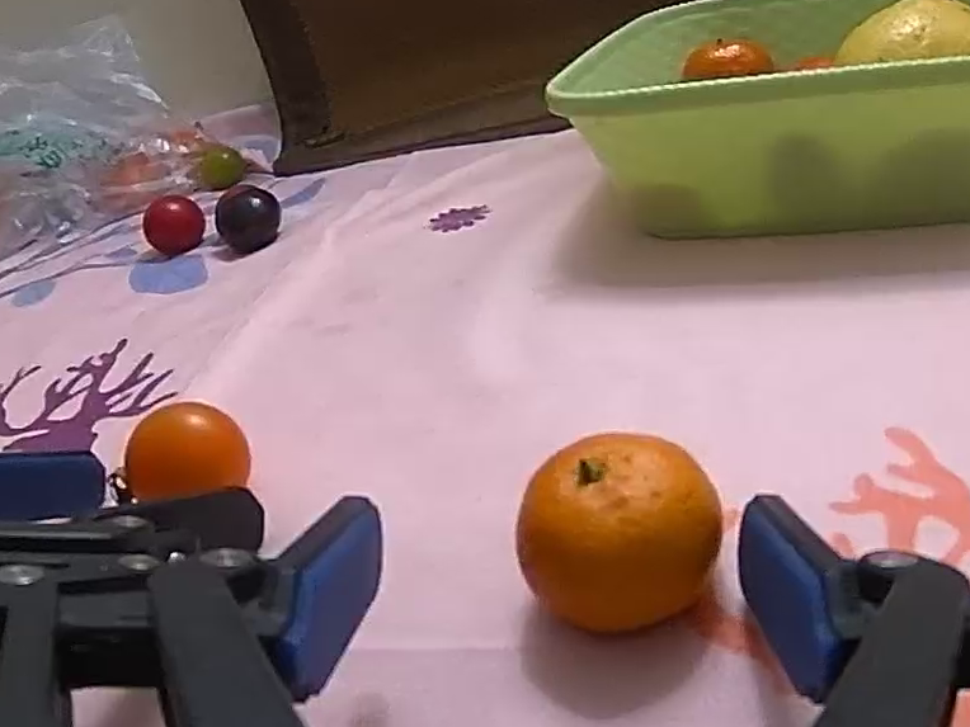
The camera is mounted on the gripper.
(1) Which way, left or right, should the mandarin be dragged across the image to reach the green basket at pixel <833, 140>?
Solution: right
(2) In the wrist camera image, does the crumpled plastic bag at pixel <6, 114> need to be moved right or left to be at the green basket at pixel <833, 140>?
Solution: right
(3) Determine if the mandarin sits right or left of the yellow fruit at pixel <922, 32> in the picture.
Solution: left
